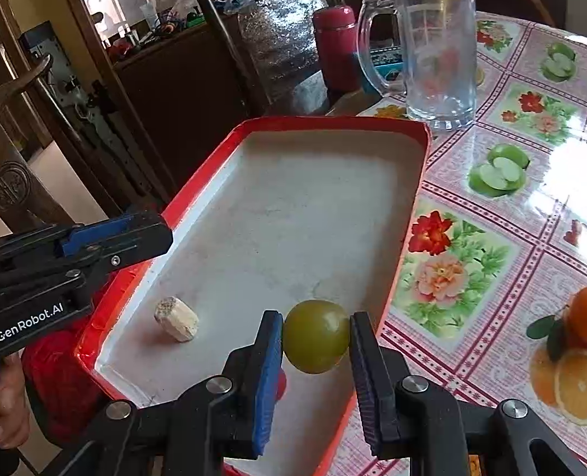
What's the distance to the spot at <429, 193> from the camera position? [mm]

257

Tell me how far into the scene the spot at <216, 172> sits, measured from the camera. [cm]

33.3

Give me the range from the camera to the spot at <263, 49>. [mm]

640

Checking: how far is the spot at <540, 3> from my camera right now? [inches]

36.3

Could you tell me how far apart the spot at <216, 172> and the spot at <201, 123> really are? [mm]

920

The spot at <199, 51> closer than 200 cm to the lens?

Yes.

